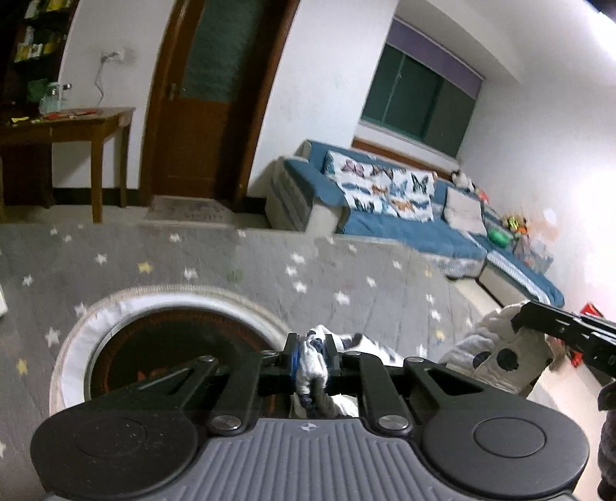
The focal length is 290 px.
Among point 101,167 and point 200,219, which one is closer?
point 101,167

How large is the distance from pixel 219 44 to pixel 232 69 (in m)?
0.249

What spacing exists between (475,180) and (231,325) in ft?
12.307

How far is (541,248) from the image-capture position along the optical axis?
2184mm

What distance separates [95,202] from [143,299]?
1.210 m

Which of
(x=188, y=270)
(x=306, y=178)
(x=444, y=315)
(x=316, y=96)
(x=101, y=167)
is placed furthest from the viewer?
(x=316, y=96)

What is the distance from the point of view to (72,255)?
346 millimetres

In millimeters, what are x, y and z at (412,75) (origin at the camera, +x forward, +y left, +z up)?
(2563, -1159, 2203)

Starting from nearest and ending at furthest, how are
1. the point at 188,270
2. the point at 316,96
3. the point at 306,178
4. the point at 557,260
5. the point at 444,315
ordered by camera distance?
the point at 188,270 < the point at 444,315 < the point at 306,178 < the point at 316,96 < the point at 557,260

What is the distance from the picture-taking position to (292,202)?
1.696m

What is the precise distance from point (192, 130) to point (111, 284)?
2010 mm

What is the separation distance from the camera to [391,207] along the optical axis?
2.151 metres

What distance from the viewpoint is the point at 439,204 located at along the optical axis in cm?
261.1

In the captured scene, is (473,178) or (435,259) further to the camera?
(473,178)

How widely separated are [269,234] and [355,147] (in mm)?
2208

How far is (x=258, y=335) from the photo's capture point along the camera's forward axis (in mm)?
352

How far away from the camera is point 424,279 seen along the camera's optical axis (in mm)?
615

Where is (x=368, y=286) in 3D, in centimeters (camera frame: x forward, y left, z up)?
(51.8, -10.5, -3.2)

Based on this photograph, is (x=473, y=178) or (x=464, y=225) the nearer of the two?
(x=464, y=225)

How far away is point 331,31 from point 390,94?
1314mm

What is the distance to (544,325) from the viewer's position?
0.143 m

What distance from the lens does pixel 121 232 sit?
44.0 centimetres

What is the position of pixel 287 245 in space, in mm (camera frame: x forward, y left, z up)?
(566, 47, 48)
